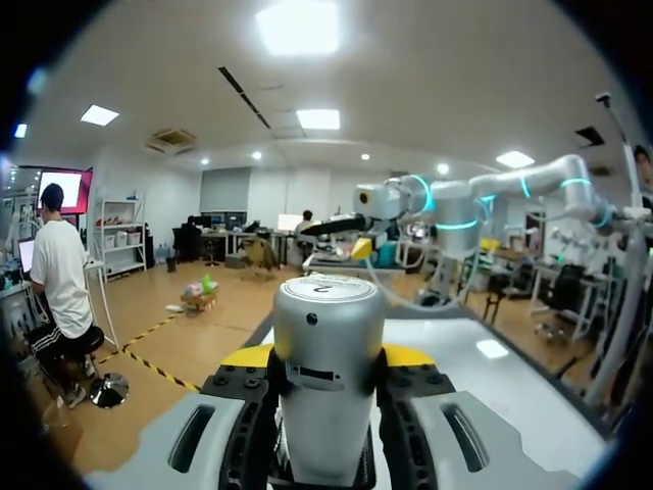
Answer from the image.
For this photo, is pixel 292,94 or the probe at 330,338 closer to the camera?
I'd say the probe at 330,338.
I want to know how far pixel 297,378 is from the camera.
Approximately 0.08 m.
Range to pixel 230,92?
1.86 m or so.
Pixel 442,344 and pixel 416,104: which of them is farther from the lens?
Pixel 416,104 is the more distant one.
How far do you reckon pixel 442,344 is from pixel 297,378?
They're about 0.48 m apart.
Pixel 338,201 — depth?
Depth: 4.80 m.
Tell me if pixel 254,328 is beyond 4.2 m from the camera. Answer yes or no.
no
